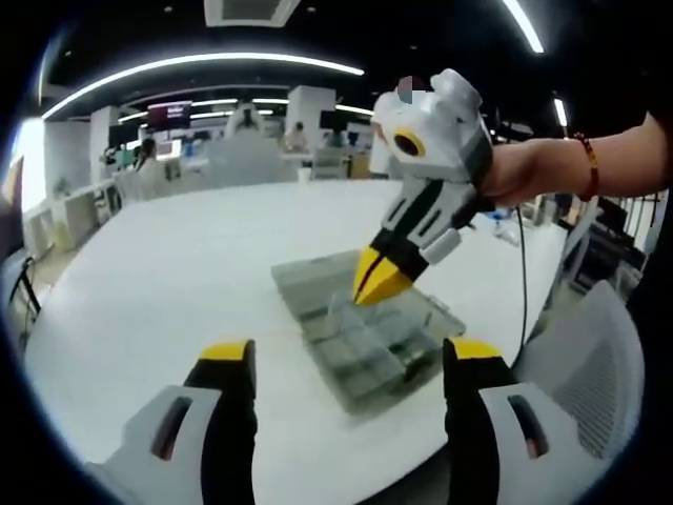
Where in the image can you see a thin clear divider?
(339, 305)

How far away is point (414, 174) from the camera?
0.624 feet

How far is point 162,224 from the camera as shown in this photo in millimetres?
534

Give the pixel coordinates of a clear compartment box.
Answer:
(364, 338)

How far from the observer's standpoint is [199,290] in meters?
0.309

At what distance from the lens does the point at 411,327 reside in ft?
0.757

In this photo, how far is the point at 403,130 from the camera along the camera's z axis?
0.140 meters

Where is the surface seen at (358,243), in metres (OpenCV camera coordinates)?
(0.029, -0.005, 0.524)

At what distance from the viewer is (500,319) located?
11.79 inches

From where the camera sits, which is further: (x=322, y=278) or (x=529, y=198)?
(x=322, y=278)

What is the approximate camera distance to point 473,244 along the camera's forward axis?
58.4 cm

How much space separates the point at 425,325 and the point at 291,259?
288mm

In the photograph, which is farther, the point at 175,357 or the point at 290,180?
the point at 290,180

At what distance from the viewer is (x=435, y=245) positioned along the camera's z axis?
0.497 feet

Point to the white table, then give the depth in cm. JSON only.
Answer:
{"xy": [179, 284], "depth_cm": 31.3}

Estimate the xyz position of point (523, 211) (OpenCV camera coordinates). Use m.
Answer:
(0.954, -0.181, 0.914)

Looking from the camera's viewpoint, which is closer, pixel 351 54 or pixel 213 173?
pixel 213 173

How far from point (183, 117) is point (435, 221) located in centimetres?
321.4

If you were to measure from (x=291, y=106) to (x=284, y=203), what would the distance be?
14.482ft

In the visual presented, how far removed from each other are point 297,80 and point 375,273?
16.723ft
